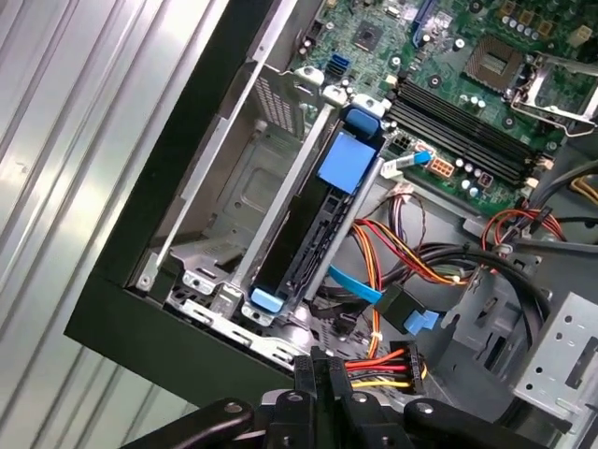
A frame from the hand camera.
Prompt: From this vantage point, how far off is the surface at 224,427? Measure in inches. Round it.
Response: It's about 4 inches away.

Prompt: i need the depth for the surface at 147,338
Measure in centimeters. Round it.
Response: Depth: 18 centimeters.

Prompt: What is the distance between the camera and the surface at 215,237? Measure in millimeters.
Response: Somewhere near 338 millimeters.

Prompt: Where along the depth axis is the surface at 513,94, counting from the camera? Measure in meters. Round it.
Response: Its depth is about 0.32 meters.

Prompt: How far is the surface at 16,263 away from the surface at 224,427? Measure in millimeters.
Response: They're about 370 millimeters apart.

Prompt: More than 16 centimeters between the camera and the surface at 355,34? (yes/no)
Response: Yes.

